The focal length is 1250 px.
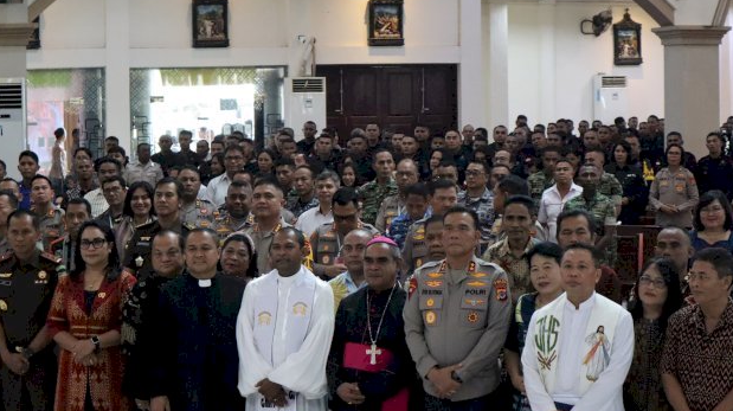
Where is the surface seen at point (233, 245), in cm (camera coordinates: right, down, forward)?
(-73, 22, 693)

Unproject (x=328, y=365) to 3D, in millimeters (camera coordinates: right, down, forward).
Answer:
(-193, 814, 6375)

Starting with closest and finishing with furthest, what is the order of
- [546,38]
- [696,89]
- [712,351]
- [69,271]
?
[712,351], [69,271], [696,89], [546,38]

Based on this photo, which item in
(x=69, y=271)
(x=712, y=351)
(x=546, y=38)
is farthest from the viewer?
(x=546, y=38)

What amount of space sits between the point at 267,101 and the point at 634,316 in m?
14.3

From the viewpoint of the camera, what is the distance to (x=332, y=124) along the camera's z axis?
810 inches

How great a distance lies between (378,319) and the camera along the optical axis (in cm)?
634

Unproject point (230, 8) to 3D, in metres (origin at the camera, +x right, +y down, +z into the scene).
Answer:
(-2.15, -3.10, 19.69)

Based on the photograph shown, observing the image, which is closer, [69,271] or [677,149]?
[69,271]

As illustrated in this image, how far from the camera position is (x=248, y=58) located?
776 inches

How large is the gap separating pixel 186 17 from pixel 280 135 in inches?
219

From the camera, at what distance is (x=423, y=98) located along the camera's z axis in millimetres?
20715

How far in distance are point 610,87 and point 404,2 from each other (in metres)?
6.12

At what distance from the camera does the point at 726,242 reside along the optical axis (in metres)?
7.65

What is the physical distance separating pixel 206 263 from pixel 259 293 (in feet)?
1.02

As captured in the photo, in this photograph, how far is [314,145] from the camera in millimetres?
15460

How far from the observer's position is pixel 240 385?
20.7 feet

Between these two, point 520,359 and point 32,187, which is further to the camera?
point 32,187

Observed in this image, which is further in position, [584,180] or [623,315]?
[584,180]

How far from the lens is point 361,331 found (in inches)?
248

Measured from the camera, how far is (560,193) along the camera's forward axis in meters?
10.7

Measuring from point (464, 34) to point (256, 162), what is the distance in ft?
26.1

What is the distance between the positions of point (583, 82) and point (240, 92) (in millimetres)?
8013
